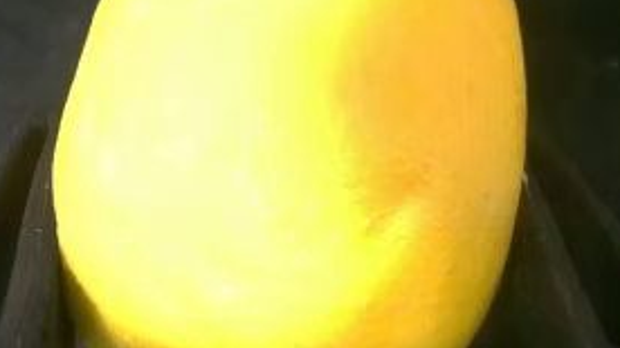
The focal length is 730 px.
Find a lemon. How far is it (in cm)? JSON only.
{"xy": [288, 144], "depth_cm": 8.2}
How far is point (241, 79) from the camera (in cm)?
8.4
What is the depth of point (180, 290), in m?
0.09
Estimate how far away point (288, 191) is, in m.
0.08
